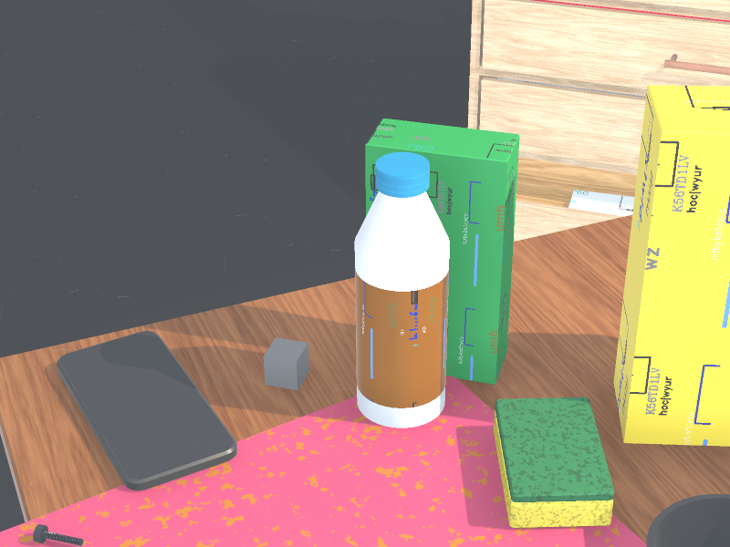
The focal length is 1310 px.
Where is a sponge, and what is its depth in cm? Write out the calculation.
Pixel: (552, 463)
Edges: (499, 463), (605, 460)
Apparent span = √((605 - 499)² + (463 - 460)²) = 106 px
Actual span ≈ 5.8 cm
Depth = focal length × actual span / apparent span = 1310 × 5.8 / 106 = 71.7 cm
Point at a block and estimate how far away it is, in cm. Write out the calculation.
Pixel: (286, 364)
Edges: (282, 386), (290, 340)
Apparent span = √((290 - 282)² + (386 - 340)²) = 47 px
Actual span ≈ 3.0 cm
Depth = focal length × actual span / apparent span = 1310 × 3.0 / 47 = 83.6 cm
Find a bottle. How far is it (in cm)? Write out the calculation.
Pixel: (401, 298)
Edges: (402, 152), (402, 427)
Apparent span = 427 - 152 = 275 px
Actual span ≈ 16.9 cm
Depth = focal length × actual span / apparent span = 1310 × 16.9 / 275 = 80.5 cm
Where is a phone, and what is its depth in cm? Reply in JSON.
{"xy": [145, 410], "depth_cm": 79.1}
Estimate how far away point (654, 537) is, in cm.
56.5
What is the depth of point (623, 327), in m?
0.787
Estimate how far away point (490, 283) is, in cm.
78.7
